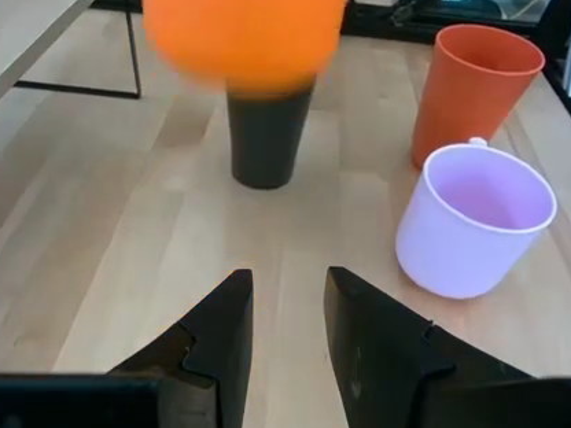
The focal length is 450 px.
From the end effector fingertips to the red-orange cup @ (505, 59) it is 38.7 cm.
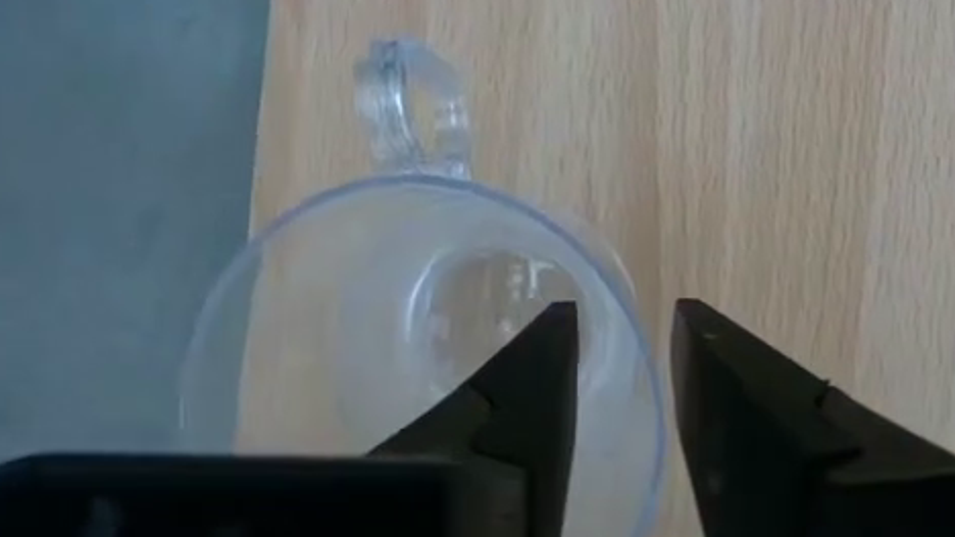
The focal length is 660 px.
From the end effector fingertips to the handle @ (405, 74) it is 10.8 cm.
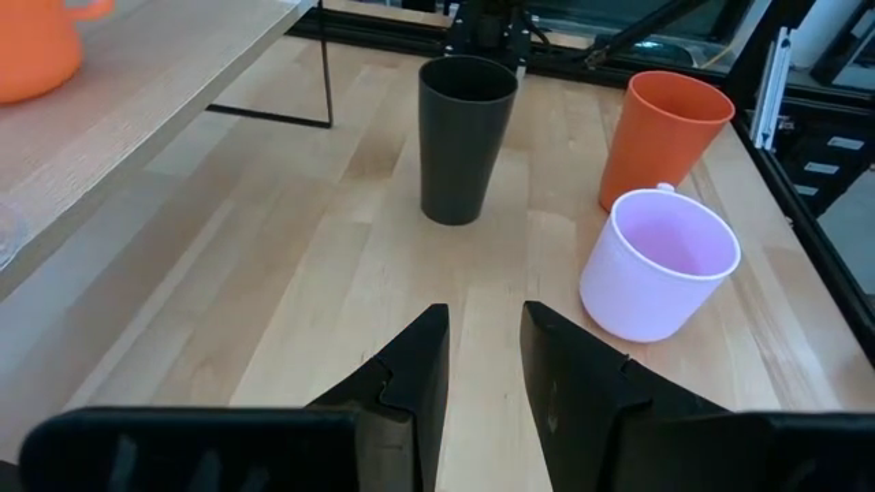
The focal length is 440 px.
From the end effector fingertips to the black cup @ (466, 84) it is 30.8 cm.
